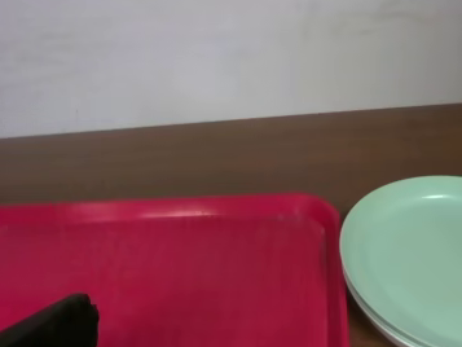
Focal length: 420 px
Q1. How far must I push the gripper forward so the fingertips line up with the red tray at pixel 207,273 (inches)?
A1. Something like 8.2 inches.

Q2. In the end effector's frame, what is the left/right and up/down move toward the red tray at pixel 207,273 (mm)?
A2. To center the red tray at pixel 207,273 on the tool axis, the gripper moves 73 millimeters to the left and 158 millimeters down.

